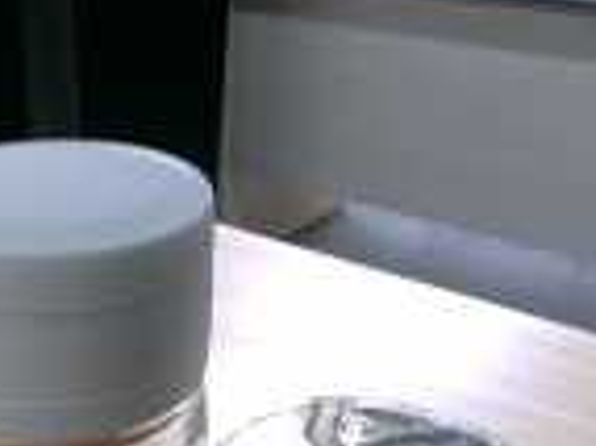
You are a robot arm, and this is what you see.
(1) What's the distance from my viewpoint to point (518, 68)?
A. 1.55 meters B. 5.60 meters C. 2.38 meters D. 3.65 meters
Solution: A
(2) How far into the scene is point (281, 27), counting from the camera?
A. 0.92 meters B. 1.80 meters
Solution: B
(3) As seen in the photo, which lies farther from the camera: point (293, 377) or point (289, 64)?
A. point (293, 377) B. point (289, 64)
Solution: B
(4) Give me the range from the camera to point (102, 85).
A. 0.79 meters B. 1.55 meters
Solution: B
